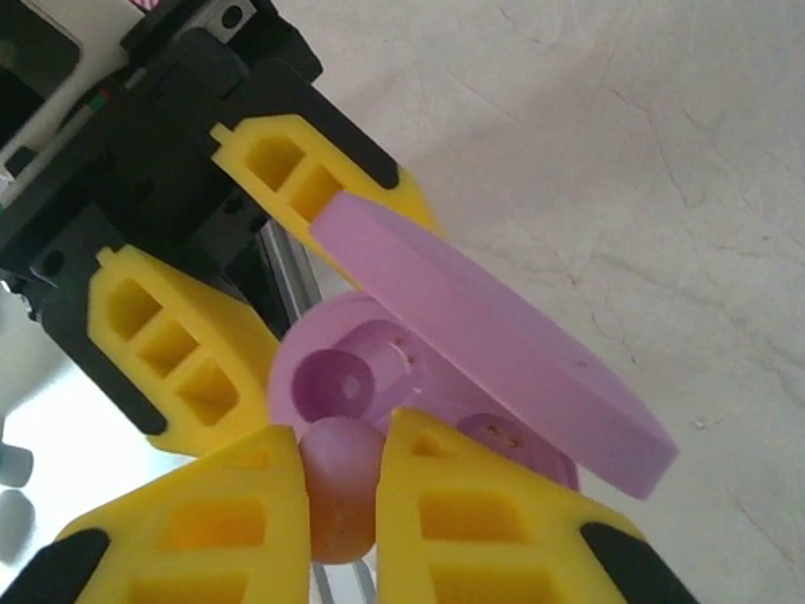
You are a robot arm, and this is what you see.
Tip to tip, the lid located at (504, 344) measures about 0.053 m.
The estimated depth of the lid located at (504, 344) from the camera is 0.075 m.
